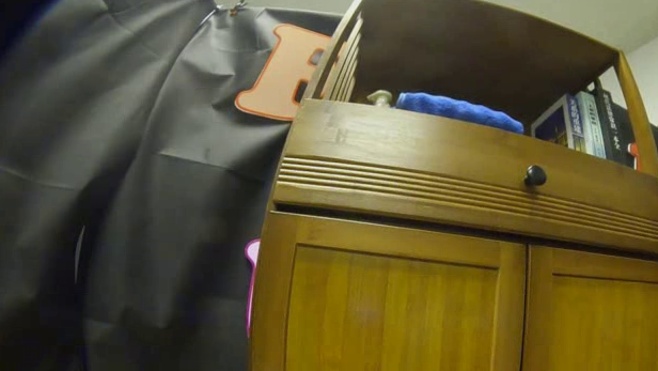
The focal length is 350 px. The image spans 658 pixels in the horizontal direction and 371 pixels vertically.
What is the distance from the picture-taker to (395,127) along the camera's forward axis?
377 mm

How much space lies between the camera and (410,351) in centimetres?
27.0

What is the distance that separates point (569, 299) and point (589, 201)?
144 millimetres

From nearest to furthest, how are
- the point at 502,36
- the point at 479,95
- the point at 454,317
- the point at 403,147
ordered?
the point at 454,317 < the point at 403,147 < the point at 502,36 < the point at 479,95

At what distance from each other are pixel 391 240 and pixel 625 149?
0.509 m

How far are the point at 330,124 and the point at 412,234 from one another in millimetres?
166

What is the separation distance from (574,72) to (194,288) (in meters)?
0.966

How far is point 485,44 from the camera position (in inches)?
25.37

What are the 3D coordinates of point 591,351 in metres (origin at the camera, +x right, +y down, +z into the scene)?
(0.279, 0.201, 0.248)

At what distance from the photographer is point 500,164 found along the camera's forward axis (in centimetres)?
35.1

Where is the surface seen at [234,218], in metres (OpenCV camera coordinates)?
(-0.198, 0.067, 0.690)

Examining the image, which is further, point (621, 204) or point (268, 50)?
point (268, 50)

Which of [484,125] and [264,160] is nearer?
[484,125]

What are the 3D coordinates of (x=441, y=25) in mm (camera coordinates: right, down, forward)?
(198, -402, 636)

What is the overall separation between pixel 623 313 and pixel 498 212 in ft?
0.723

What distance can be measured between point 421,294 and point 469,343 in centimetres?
7.3

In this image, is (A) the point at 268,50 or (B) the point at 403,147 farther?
(A) the point at 268,50

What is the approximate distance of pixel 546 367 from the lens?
247 mm

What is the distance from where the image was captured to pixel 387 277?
302 millimetres

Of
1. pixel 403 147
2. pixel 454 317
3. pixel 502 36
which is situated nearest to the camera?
pixel 454 317

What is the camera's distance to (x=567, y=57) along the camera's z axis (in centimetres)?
58.6

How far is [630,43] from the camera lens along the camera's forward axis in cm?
158.2

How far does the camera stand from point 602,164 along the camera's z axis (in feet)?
1.149
